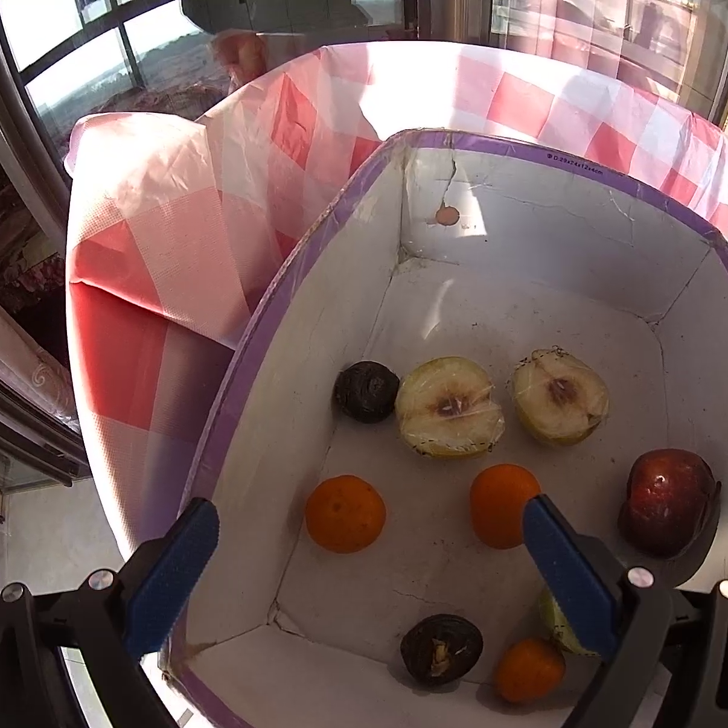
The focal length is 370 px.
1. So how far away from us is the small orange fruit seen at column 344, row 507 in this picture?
7.3 inches.
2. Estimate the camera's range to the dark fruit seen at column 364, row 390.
8.5 inches.
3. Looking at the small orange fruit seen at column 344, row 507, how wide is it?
1.7 inches.
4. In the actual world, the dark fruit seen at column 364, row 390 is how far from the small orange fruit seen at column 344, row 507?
2.7 inches.
